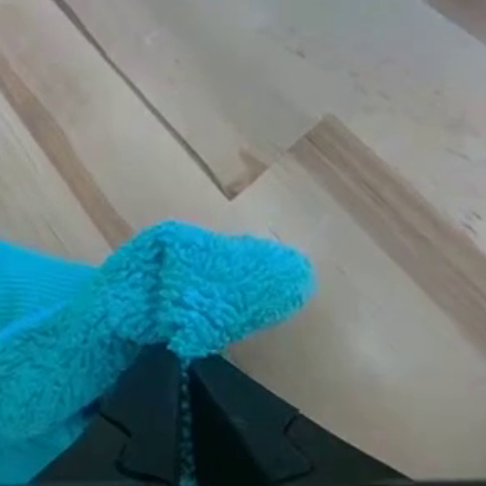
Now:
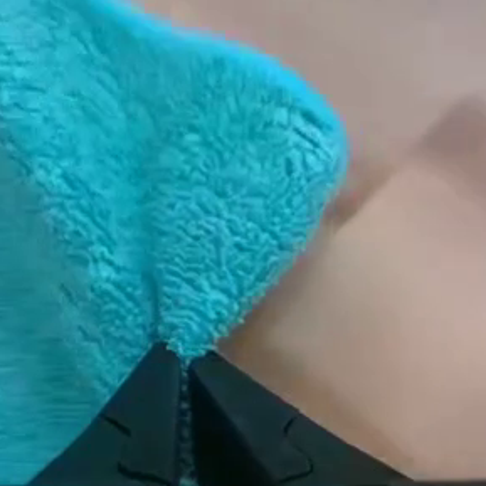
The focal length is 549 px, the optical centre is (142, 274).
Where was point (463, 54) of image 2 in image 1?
[332, 86]
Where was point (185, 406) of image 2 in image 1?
on the gripper
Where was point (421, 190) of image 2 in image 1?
[285, 181]
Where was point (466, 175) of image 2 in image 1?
[316, 173]
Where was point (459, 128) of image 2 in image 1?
[319, 139]
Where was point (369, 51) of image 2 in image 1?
[271, 78]
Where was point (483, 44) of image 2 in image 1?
[347, 79]
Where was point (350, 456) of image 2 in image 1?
on the gripper
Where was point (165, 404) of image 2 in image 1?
on the gripper
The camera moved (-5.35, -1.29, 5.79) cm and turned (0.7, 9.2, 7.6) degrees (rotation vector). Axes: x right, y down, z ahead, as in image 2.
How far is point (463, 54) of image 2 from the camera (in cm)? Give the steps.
In image 1: (332, 86)
Lens distortion: small
Corrected for the turn = (332, 86) rotated by (-0.7, -9.2, -7.6) degrees = (213, 84)
Disparity in x = 213 - 463 = -250 px
Pixels from centre = 213 - 142 = 71 px
Depth = (focal length · move right - pixels from centre · move ahead) / disparity = (549 · (-5.35) - 71 · 5.79) / (-250) = (-2937.15 - 411.09) / (-250) = -3348.24 / (-250) = 13.4 cm
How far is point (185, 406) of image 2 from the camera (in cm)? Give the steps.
In image 1: it moves with the camera, so can't triangulate
Estimated depth ≈ 9.2 cm
